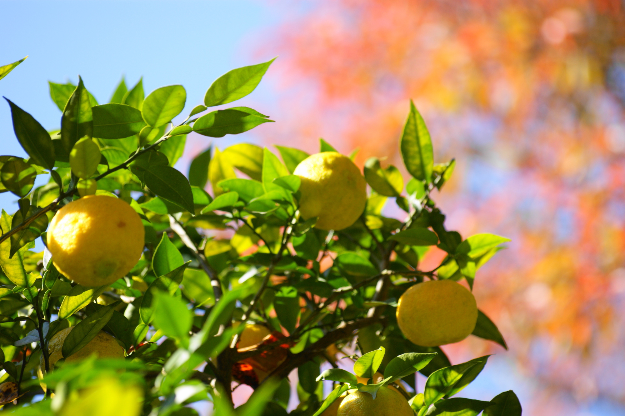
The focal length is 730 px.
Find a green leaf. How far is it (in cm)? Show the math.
Pixel: (417, 147)
Endpoints: (410, 100), (422, 180)
Span in pixels = √((422 - 410)² + (180 - 100)²) = 81 px
True span ≈ 6.2 cm
Depth = focal length × true span / span in pixels = 730 × 6.2 / 81 = 55.9 cm
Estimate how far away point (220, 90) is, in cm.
44.2
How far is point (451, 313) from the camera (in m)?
0.493
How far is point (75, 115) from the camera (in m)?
0.426
